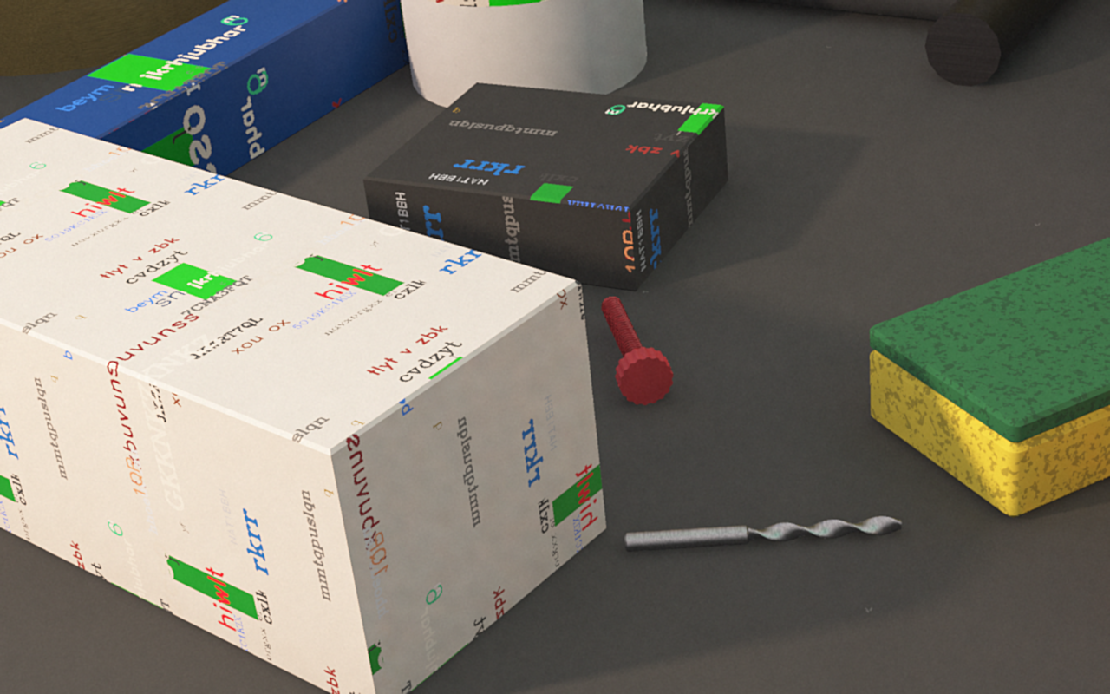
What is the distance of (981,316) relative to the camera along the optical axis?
1.539 feet

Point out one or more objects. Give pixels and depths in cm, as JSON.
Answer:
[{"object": "bolt", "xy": [639, 363], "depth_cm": 49.4}, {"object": "box", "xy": [557, 179], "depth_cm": 56.1}]

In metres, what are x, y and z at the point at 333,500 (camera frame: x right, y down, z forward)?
(-0.044, 0.030, 0.376)

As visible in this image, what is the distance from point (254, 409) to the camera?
386mm

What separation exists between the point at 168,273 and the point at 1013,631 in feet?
0.68

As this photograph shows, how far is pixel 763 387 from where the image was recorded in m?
0.50

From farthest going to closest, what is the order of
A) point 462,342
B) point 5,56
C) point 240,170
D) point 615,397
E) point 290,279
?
point 5,56 > point 240,170 > point 615,397 > point 290,279 > point 462,342

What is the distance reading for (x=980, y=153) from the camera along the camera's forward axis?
610mm

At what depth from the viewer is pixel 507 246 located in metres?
0.56

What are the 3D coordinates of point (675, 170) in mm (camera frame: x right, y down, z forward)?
(36, -52, 567)

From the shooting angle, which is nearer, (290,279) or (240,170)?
(290,279)

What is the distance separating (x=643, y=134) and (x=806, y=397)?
0.404 ft

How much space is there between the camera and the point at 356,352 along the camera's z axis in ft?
1.32

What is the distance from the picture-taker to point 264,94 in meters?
0.66

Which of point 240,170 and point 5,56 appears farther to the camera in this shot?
point 5,56

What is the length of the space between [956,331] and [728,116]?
20.8cm

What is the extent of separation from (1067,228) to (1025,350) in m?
0.12

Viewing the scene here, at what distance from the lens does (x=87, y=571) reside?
0.46 m
